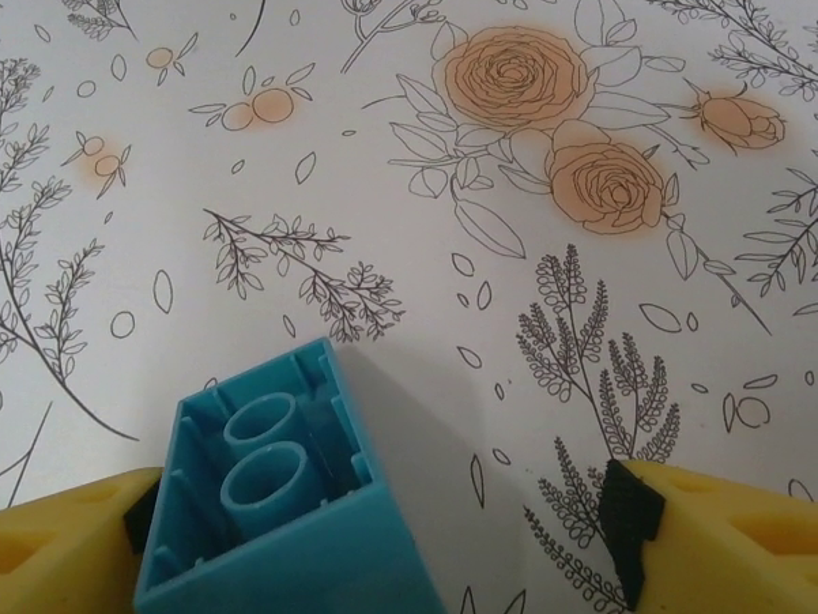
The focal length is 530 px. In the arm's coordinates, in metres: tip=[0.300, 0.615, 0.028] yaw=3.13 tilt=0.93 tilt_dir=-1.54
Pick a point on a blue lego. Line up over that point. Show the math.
Blue lego: pixel (287, 505)
Going straight down, the gripper lands at: (393, 489)
Gap right in the picture ≈ -0.013 m
Gap up in the picture ≈ -0.004 m
Picture right, in the arm's axes = (cos(yaw), sin(yaw)) = (cos(3.13), sin(3.13)) = (-1.000, 0.012)
Picture up, in the arm's axes = (-sin(yaw), cos(yaw)) = (-0.012, -1.000)
Move = gap right · picture right + gap up · picture up = -0.013 · (-1.000, 0.012) + (-0.004) · (-0.012, -1.000) = (0.013, 0.004) m
New position = tip + move = (0.300, 0.615) + (0.013, 0.004) = (0.313, 0.619) m
Length of the move = √(0.013² + 0.004²) = 0.014 m
Lined up to begin with (within 0.02 m)? 0.014 < 0.02, so yes
